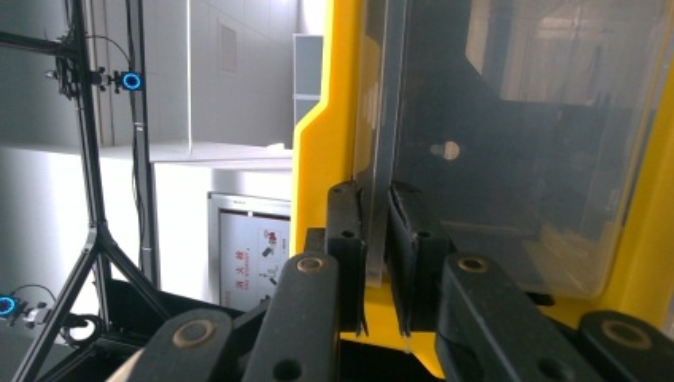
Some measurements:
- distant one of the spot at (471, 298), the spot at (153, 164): the spot at (153, 164)
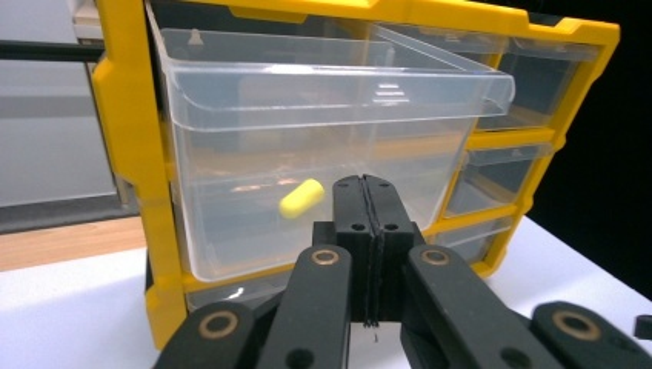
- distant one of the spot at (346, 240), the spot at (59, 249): the spot at (59, 249)
